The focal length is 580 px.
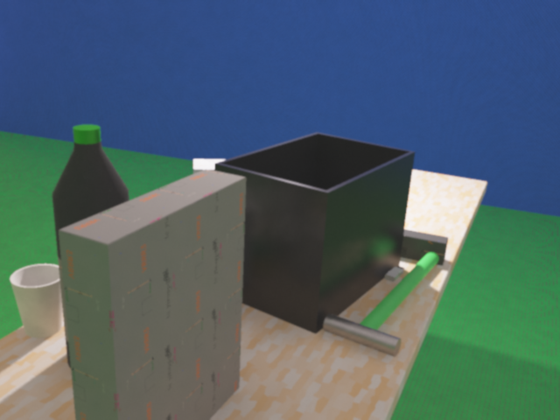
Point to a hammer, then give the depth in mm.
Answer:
(381, 313), 867 mm

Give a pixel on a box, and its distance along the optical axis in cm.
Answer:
(157, 302), 52.1 cm

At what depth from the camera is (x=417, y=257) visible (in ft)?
3.617

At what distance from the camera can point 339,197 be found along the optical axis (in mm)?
803

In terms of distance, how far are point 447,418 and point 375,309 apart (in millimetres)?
1333

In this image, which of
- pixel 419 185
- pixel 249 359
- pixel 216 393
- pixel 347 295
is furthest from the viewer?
pixel 419 185

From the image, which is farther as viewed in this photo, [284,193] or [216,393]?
[284,193]

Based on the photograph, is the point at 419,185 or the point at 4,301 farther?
the point at 4,301

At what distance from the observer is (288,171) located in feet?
3.422

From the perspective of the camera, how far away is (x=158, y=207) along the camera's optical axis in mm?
523

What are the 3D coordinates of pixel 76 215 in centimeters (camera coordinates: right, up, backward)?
(-23.1, -0.6, -65.1)

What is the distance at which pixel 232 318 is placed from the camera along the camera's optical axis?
0.664 meters

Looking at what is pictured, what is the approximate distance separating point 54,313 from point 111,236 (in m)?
0.401

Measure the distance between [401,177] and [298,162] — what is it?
0.638 feet

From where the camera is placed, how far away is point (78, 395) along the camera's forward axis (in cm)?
51.9

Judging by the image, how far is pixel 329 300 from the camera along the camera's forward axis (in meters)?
0.858

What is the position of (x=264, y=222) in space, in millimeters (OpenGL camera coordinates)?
(-22, -19, -847)

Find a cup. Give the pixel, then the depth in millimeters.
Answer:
(38,299), 771 millimeters

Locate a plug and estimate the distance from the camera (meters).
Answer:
(394, 273), 1.026 meters

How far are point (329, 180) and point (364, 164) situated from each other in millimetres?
85

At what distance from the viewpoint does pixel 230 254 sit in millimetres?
628
